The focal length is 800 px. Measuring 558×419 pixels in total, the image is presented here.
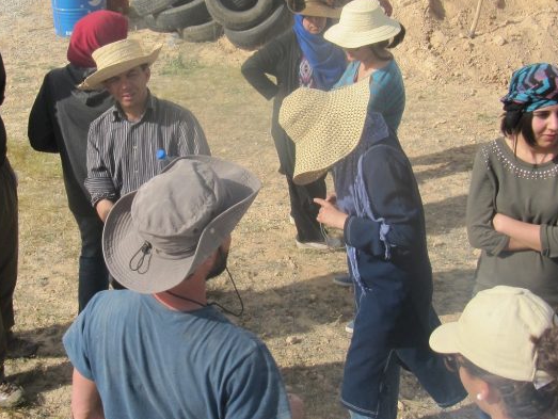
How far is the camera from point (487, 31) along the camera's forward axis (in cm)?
981

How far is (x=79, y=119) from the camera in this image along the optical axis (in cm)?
414

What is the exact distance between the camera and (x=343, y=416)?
440 centimetres

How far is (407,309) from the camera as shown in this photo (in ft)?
11.1

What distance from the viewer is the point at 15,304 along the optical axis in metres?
5.44

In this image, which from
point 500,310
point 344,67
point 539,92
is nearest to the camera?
point 500,310

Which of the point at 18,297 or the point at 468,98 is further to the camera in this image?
the point at 468,98

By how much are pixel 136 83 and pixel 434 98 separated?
5775 millimetres

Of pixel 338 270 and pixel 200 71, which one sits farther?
pixel 200 71

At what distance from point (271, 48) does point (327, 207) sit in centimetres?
258

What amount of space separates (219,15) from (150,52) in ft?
20.4

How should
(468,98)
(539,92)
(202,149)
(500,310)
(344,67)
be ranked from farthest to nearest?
(468,98) > (344,67) > (202,149) > (539,92) > (500,310)

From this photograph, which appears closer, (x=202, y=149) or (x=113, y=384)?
(x=113, y=384)

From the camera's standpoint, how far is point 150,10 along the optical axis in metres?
10.8

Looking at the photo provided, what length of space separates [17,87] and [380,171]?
711 cm

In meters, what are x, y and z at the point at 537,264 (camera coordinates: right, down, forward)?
(1.13, 0.24, 3.56)

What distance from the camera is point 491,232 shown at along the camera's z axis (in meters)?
3.59

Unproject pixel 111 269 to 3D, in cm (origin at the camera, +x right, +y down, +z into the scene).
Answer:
(-47, 17, 223)

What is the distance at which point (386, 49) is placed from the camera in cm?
414

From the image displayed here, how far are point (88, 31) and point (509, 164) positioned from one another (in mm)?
2176

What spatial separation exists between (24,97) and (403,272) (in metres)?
6.77

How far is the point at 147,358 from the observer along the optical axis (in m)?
2.12

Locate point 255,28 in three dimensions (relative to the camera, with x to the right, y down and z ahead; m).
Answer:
(-0.29, -2.24, 9.76)
